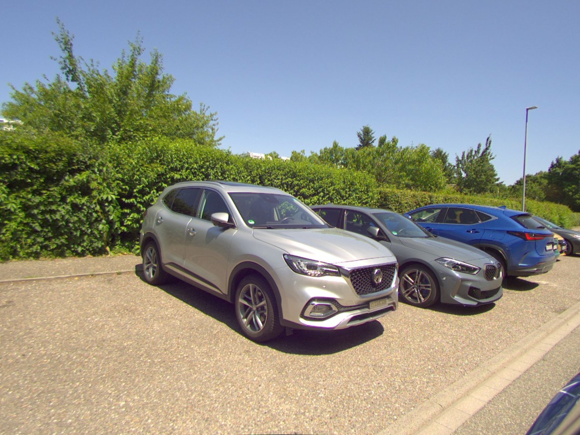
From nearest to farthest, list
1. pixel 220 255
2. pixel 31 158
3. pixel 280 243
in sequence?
pixel 280 243 → pixel 220 255 → pixel 31 158

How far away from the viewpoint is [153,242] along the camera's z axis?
18.8ft

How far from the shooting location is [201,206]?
4960mm

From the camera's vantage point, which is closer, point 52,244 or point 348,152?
point 52,244

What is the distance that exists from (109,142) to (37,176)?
2.23 meters

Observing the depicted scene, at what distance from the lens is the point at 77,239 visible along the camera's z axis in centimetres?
712

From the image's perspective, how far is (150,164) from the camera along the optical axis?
8.02 meters

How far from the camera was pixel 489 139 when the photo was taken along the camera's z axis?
26901 mm

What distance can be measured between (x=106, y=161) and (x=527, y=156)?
2677cm

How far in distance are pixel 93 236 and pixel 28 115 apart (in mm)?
4365

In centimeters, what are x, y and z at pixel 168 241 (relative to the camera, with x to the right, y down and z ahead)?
(-181, 35, 533)

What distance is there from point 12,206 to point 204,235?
422cm

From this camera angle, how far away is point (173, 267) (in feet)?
17.0

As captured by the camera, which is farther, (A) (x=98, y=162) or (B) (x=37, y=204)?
(A) (x=98, y=162)

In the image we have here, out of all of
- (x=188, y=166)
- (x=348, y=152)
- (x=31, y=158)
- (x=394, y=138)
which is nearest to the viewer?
(x=31, y=158)

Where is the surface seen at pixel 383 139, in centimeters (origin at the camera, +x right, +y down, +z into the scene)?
(440, -355, 1695)

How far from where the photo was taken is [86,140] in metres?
8.59

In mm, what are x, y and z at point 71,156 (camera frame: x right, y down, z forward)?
(-4356, -1179, 7070)

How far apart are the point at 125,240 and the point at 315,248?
620cm

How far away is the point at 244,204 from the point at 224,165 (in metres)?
2.80

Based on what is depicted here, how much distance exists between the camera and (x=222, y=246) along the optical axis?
13.9 feet

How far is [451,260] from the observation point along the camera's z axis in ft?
17.5

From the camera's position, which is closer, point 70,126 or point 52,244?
point 52,244
